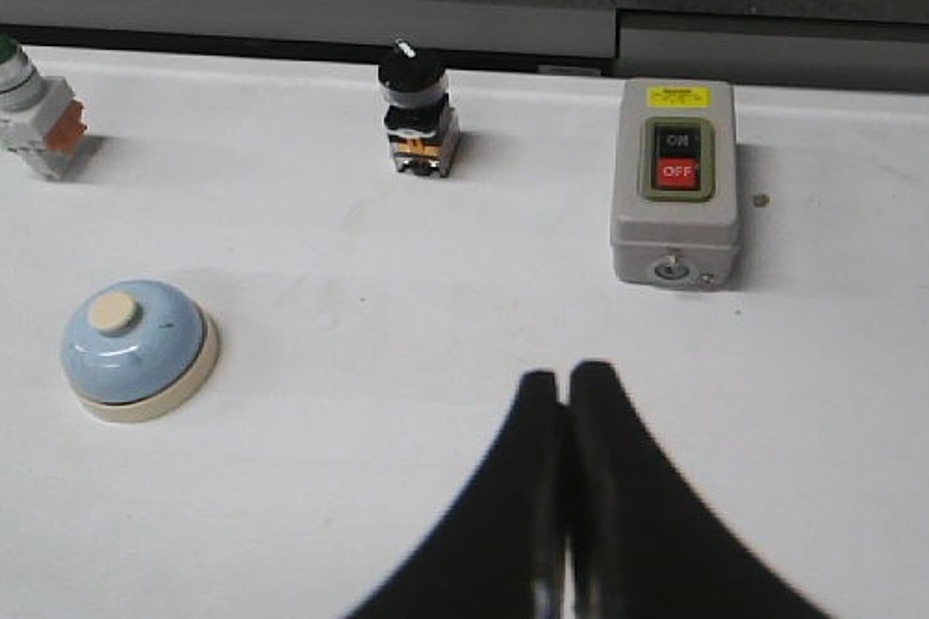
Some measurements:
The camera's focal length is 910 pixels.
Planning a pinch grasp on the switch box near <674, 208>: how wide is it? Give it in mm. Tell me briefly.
Somewhere near 57 mm.
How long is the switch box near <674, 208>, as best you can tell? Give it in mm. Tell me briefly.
It's about 107 mm long.
